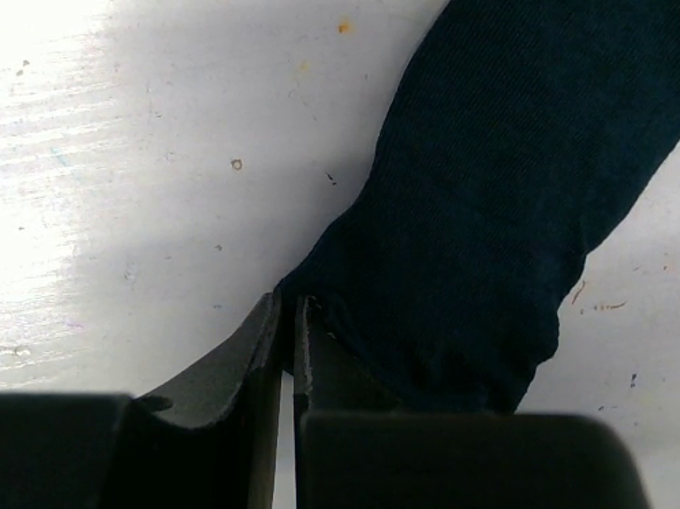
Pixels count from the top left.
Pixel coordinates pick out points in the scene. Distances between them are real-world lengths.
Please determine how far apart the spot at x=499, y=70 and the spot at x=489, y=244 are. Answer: About 0.048m
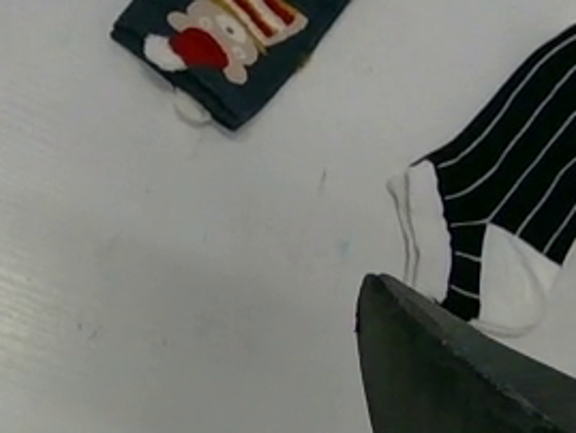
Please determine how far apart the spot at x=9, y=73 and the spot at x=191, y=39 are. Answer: About 0.088m
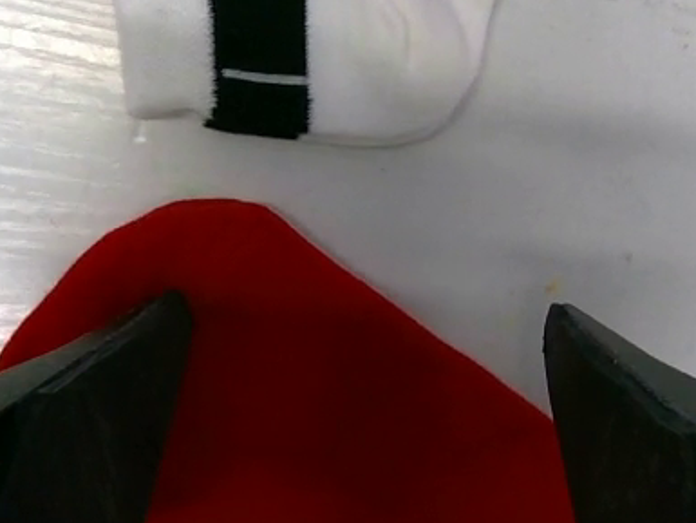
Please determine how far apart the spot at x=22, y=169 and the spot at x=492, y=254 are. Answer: About 0.106m
